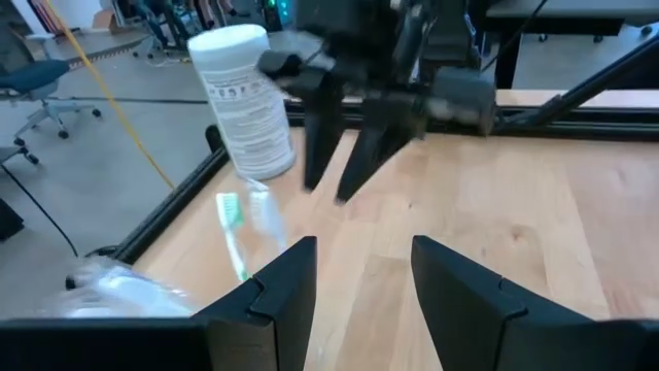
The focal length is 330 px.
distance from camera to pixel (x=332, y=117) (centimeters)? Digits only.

25.7

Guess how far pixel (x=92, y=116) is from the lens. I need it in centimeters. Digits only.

311.5

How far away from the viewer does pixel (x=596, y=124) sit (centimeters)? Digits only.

50.2

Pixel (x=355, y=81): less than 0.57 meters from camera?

Yes.

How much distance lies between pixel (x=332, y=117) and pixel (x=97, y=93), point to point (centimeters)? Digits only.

433.0

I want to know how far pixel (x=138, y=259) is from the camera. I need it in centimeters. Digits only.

44.0

